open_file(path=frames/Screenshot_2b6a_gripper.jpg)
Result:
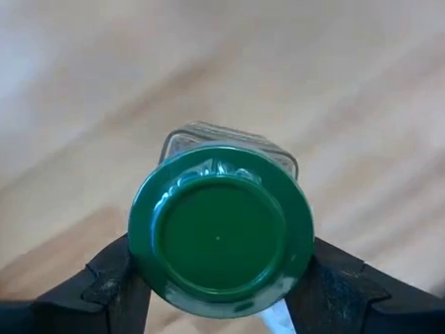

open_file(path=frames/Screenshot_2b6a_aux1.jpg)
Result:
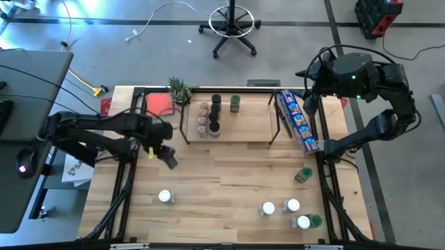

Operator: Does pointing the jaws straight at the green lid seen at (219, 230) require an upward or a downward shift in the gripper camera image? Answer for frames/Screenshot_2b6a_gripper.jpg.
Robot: up
